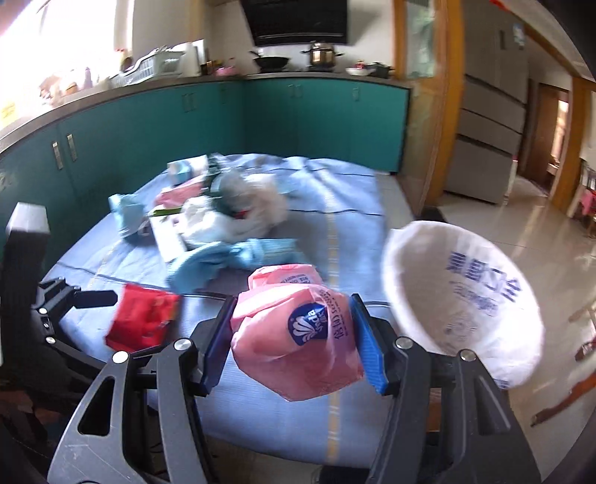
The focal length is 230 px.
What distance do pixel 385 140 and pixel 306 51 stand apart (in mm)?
1002

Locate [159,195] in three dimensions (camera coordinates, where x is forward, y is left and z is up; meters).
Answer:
(0.293, 0.200, 0.068)

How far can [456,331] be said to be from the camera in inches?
12.85

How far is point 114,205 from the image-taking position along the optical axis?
0.255 meters

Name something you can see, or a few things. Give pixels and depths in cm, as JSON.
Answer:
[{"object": "white-lined bin", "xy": [465, 298], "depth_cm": 32.6}, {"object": "pink plastic bag", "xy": [294, 335], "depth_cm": 8.9}]

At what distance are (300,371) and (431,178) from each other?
133.3 cm

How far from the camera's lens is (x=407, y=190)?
1451mm

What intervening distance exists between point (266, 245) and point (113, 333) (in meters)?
0.174

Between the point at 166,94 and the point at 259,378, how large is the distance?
3.800 ft

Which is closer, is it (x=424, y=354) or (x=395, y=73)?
(x=424, y=354)

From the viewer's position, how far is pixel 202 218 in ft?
0.811

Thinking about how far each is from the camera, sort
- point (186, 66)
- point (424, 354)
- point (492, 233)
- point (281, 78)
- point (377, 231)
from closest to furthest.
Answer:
point (424, 354) → point (377, 231) → point (186, 66) → point (492, 233) → point (281, 78)

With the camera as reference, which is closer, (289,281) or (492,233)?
(289,281)

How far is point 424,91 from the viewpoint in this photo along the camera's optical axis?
1036 millimetres

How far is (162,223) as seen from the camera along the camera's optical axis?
9.83 inches

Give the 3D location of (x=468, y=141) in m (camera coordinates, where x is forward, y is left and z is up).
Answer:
(1.220, -1.284, 0.742)

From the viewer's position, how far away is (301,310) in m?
0.093

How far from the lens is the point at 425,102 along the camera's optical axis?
1.043m
